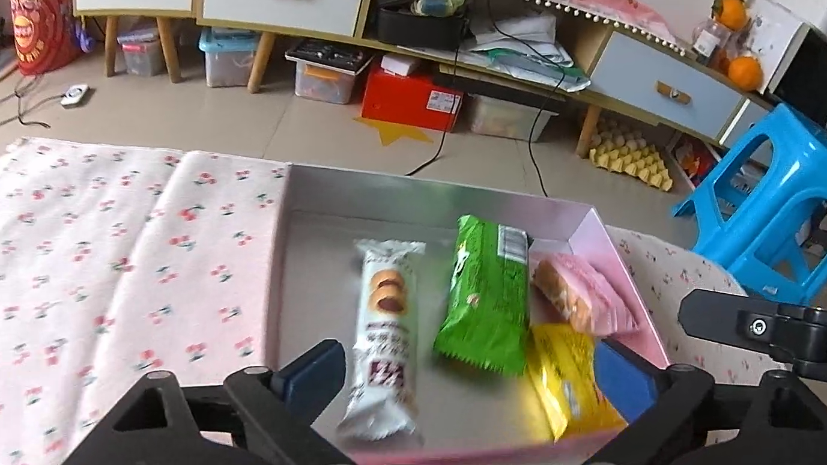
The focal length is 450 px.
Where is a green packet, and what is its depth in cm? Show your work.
Location: (487, 316)
Endpoints: (450, 287), (526, 302)
Apparent span = sqrt((526 - 450)^2 + (302 - 287)^2) = 77 px
True span: about 4.9 cm
Depth = focal length * true span / apparent span = 450 * 4.9 / 77 = 28.6 cm
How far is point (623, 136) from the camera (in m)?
1.329
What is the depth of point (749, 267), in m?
0.879
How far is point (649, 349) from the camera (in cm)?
29.6
